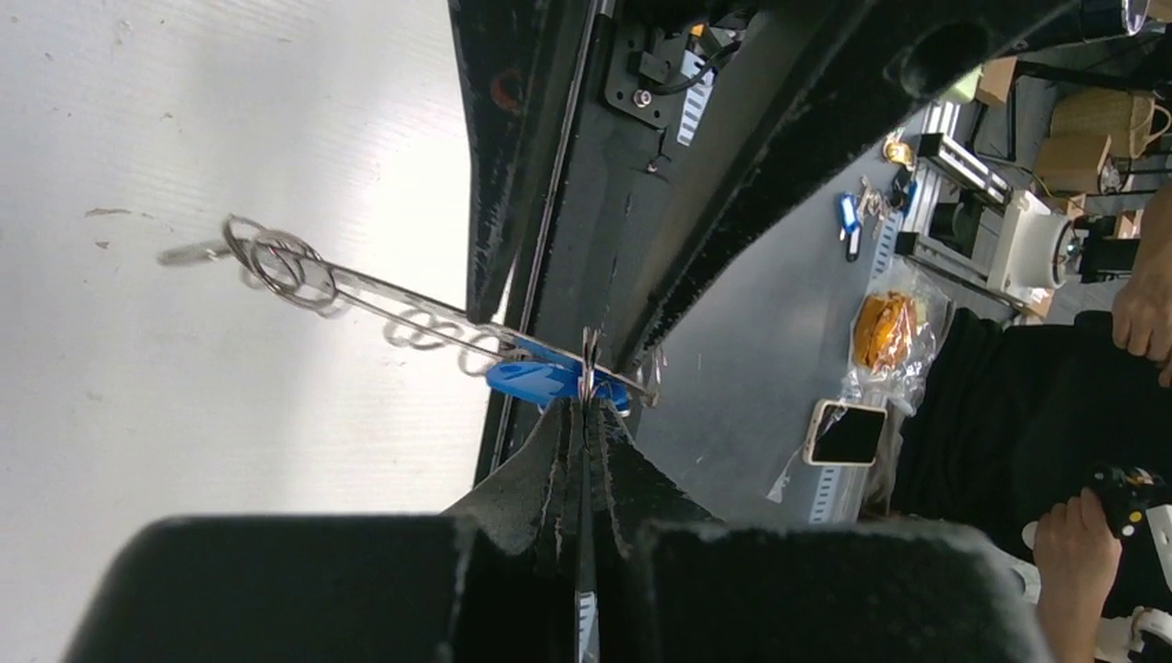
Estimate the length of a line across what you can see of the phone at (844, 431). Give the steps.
Actual size: about 7.9 cm
Endpoints: (839, 464), (850, 404)
Size in the image = sqrt((850 - 839)^2 + (464 - 404)^2) = 61 px
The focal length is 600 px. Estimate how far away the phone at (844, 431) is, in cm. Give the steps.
Distance = focal length * actual size / size in the image = 600 * 7.9 / 61 = 77.7 cm
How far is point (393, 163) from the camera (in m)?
0.374
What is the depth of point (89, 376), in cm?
30.2
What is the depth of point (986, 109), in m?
2.648
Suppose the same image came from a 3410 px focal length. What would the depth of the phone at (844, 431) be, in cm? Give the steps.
Distance = focal length * actual size / size in the image = 3410 * 7.9 / 61 = 441.6 cm
